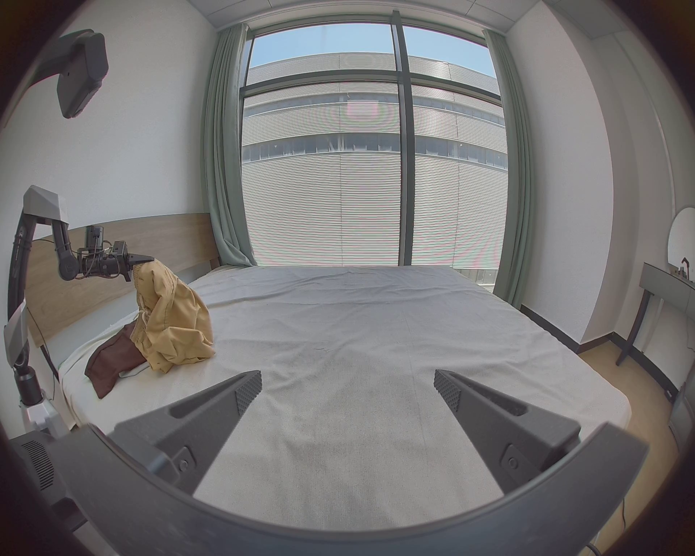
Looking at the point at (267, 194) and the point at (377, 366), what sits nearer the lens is the point at (377, 366).
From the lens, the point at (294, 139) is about 128 centimetres away.
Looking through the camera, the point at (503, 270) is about 135 centimetres away.
